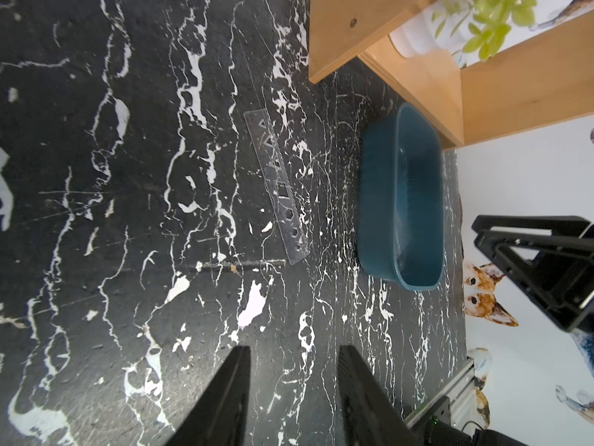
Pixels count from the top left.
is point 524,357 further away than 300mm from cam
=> Yep
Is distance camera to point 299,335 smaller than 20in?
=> Yep
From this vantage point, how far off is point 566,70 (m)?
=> 0.380m
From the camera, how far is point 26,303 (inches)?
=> 5.8in
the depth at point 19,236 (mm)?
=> 146mm
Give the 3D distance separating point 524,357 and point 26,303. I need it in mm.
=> 879mm
